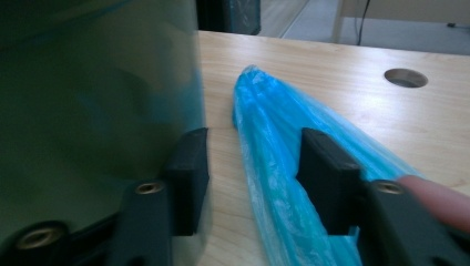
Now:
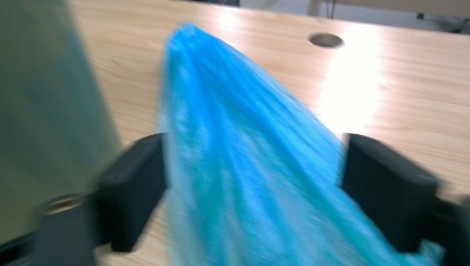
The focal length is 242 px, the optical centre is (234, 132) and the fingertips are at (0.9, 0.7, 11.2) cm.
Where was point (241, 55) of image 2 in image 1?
[321, 105]
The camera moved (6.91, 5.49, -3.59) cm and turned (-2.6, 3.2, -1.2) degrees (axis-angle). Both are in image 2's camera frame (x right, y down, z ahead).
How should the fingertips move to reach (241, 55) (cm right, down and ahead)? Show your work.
In image 1: (321, 105)
Lens distortion: small
Without the rotation = (321, 105) rotated by (2.6, -3.2, 1.2) degrees = (307, 96)
Parallax in x = 307 - 241 = 66 px
Pixels from centre = 307 - 234 = 73 px
Depth = (focal length * move right - pixels from centre * move ahead) / parallax = (242 * 6.91 - 73 * (-3.59)) / 66 = (1672.22 - (-262.07)) / 66 = 1934.29 / 66 = 29.3 cm
Right of the camera = (x - centre x) * depth / focal length = (241 - 234) * 29.3 / 242 = 0.8 cm
Down from the camera = (y - centre y) * depth / focal length = (55 - 132) * 29.3 / 242 = -9.3 cm
Offset = (right, down, depth) - fingertips = (0.8, -9.3, 29.3) - (0.9, 0.7, 11.2) = (-0.1, -10.0, 18.1) cm
If I closed now, would that point be between the fingertips? no
